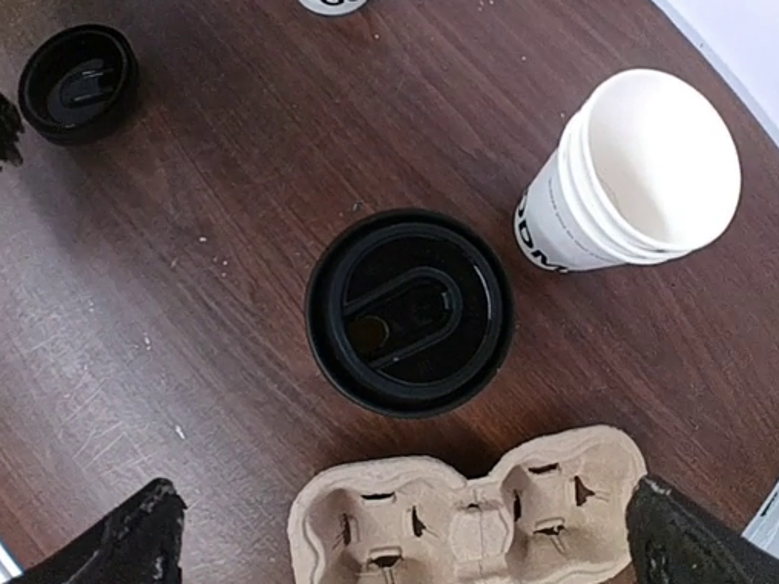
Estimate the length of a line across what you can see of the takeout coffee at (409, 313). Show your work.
True span: about 8.7 cm
Endpoints: (409, 210), (409, 417)
Apparent span = 417 - 210 = 207 px
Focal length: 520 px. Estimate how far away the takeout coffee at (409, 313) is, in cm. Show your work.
Distance = focal length * true span / apparent span = 520 * 8.7 / 207 = 21.9 cm
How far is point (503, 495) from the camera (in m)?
0.279
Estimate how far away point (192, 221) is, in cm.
32.3
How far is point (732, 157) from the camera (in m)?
0.215
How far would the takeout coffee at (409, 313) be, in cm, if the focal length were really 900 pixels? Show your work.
Distance = focal length * true span / apparent span = 900 * 8.7 / 207 = 37.8 cm
